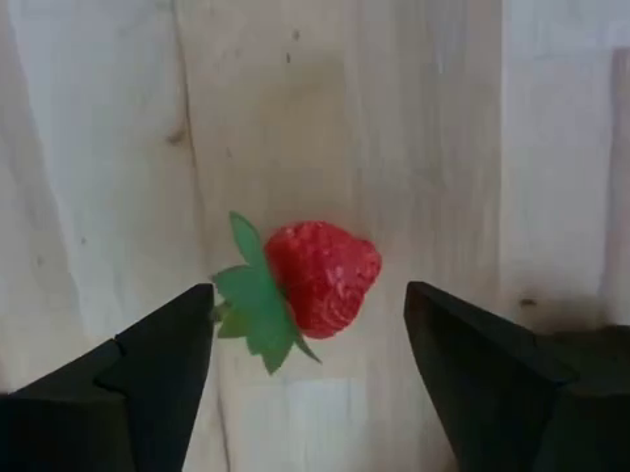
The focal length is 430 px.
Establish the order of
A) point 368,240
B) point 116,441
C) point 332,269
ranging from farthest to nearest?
point 368,240
point 332,269
point 116,441

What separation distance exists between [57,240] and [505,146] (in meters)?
0.138

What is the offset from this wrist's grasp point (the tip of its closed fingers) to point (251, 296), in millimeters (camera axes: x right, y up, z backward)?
(-18, 2, 0)

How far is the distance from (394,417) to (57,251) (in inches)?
4.87

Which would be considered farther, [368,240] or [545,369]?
[368,240]

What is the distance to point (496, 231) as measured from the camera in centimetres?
13.4

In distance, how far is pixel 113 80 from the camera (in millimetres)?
116

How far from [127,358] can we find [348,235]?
0.232 feet

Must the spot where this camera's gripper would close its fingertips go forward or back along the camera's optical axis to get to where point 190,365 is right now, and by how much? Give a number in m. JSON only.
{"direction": "back", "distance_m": 0.026}

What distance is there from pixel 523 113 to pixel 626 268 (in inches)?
2.37

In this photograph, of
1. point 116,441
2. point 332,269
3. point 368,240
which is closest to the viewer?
point 116,441

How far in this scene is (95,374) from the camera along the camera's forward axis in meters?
0.059

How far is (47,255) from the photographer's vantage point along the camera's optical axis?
12.6cm

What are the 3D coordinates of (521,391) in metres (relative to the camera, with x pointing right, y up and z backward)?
(0.032, -0.024, -0.068)

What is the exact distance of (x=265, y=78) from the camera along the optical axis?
0.119m

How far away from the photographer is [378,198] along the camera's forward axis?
0.424 feet

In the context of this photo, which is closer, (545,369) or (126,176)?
(545,369)

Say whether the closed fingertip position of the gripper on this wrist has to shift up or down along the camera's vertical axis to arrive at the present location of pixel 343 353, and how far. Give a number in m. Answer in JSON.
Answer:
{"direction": "down", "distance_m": 0.020}

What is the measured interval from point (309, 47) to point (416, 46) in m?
0.030

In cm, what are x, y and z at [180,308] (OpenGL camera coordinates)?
(-2.8, -1.5, -8.7)

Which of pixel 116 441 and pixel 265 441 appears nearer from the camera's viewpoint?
pixel 116 441

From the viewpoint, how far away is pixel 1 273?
12.7 cm

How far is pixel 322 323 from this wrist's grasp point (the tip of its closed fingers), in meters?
0.005

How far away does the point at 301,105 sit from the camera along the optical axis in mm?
121

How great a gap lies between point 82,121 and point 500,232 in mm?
129

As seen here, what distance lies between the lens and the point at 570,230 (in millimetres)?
136

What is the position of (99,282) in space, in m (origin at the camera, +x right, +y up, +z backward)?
(-0.068, -0.015, -0.130)
